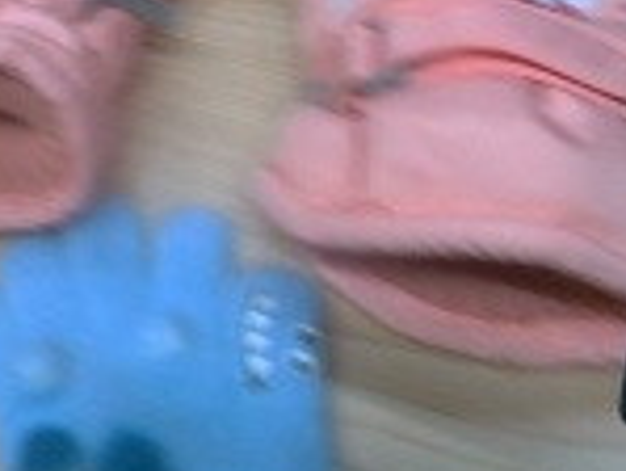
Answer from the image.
Measure how much further back the point at (447, 2) is relative to the point at (548, 233). Give it in cm.
Answer:
3.5 centimeters
Tell me the distance from the viewpoint to the point at (586, 157). Give it in cm.
Answer:
19.1 centimeters
How far is the point at (443, 267) from me, looking through this camera (cm)?
Answer:
21.3 centimeters
Judging from the image, how far is the point at (611, 136) from the point at (506, 267) (cm)?
Answer:
3.5 centimeters
